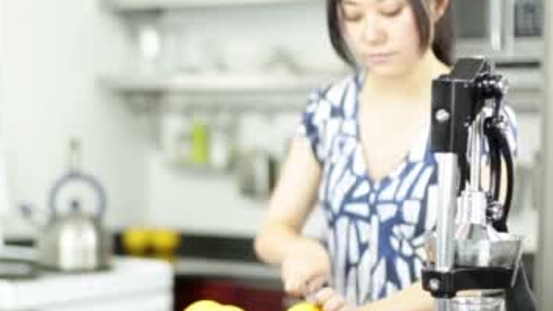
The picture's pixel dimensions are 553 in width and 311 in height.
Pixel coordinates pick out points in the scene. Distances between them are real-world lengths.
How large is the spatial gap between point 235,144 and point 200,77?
0.35m

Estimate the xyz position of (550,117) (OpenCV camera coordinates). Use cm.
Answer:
(66, -9, 341)

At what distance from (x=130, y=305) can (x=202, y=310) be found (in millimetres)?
1989

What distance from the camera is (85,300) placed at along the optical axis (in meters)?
3.82

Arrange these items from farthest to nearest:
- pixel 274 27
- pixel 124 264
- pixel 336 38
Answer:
pixel 274 27 → pixel 124 264 → pixel 336 38

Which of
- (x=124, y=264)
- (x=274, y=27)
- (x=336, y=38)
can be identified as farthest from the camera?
(x=274, y=27)

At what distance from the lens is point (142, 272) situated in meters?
4.01

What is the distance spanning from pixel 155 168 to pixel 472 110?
361 centimetres

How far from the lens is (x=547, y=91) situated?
11.2 feet

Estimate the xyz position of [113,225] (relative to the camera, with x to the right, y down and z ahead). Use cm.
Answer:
(-59, 25, 504)

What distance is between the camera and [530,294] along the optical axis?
1.68 metres

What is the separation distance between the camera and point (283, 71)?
461 cm

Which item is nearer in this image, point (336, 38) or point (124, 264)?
point (336, 38)

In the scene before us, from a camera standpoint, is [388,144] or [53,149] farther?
[53,149]

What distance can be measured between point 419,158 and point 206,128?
2.60 m

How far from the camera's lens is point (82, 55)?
15.9 feet

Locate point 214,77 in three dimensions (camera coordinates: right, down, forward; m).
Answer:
(-0.20, -0.26, 4.68)

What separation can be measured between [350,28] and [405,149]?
0.78 ft

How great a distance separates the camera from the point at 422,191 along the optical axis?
239 cm

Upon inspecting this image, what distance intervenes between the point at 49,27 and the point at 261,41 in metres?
0.73

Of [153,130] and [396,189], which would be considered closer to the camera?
[396,189]

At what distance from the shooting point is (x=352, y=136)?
249 centimetres

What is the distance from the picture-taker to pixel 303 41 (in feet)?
15.7
